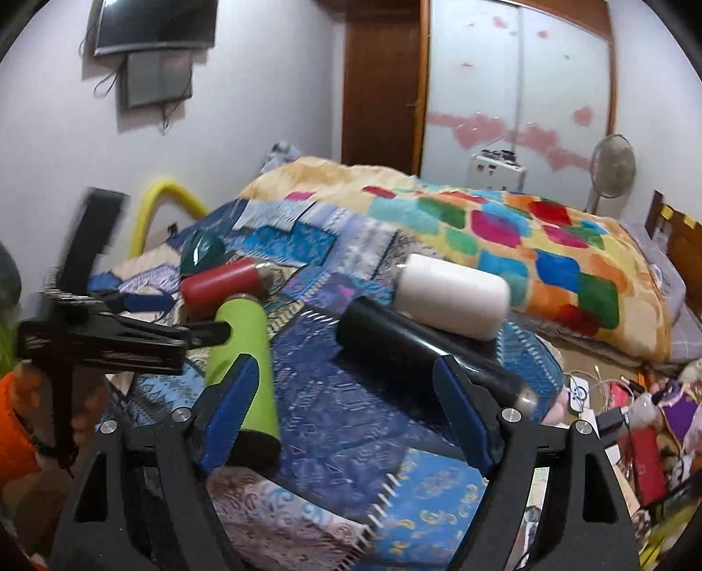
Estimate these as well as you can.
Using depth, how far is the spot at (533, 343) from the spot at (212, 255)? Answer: around 53.9 centimetres
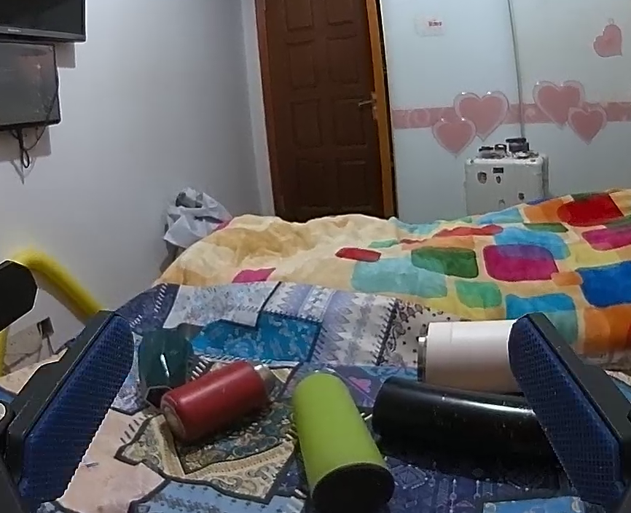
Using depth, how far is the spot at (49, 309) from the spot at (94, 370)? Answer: around 165.5 centimetres
